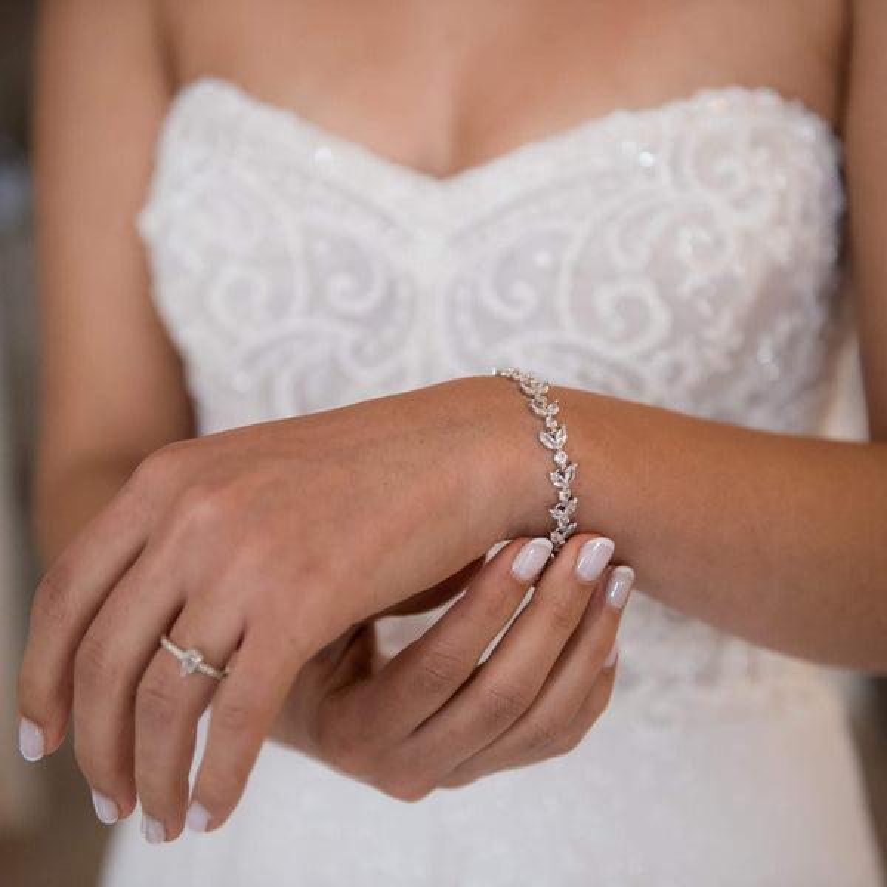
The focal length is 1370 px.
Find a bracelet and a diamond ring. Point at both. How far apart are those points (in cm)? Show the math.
Bracelet: at (556, 448), depth ≈ 40.8 cm
Diamond ring: at (192, 660), depth ≈ 36.2 cm
Difference across the image ≈ 11.5 cm
Depth difference = 40.8 − 36.2 = 4.6 cm
Straight-line distance = √(difference across the image² + depth difference²) = √(11.5² + 4.6²) = 12.4 cm
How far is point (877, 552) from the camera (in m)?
0.435
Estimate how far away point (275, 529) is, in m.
0.361
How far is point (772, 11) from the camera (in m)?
0.522
